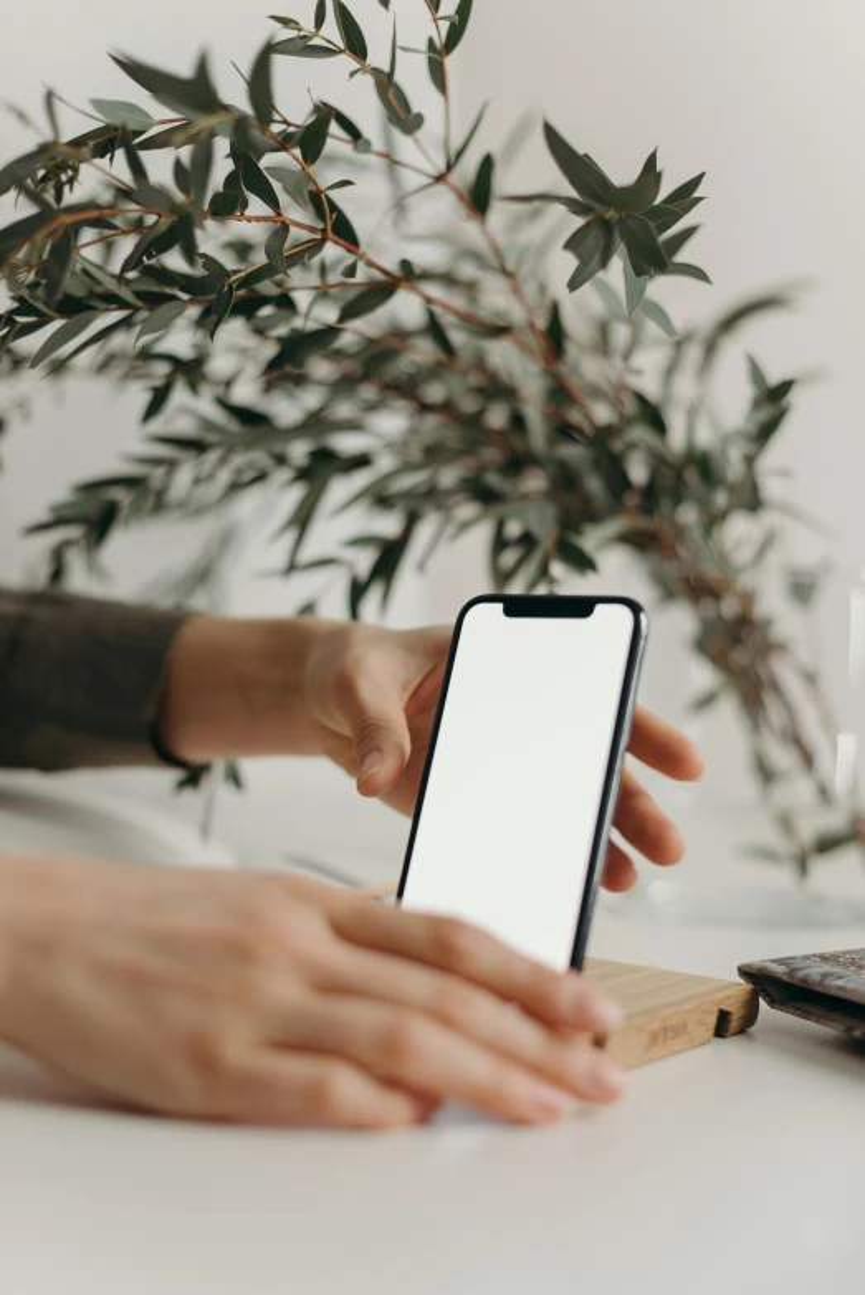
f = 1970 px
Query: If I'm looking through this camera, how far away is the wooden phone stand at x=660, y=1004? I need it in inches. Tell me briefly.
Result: About 26 in from the camera.
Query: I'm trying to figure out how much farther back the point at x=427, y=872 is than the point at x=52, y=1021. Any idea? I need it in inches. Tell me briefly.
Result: 5 in farther.
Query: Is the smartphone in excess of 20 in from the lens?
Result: yes
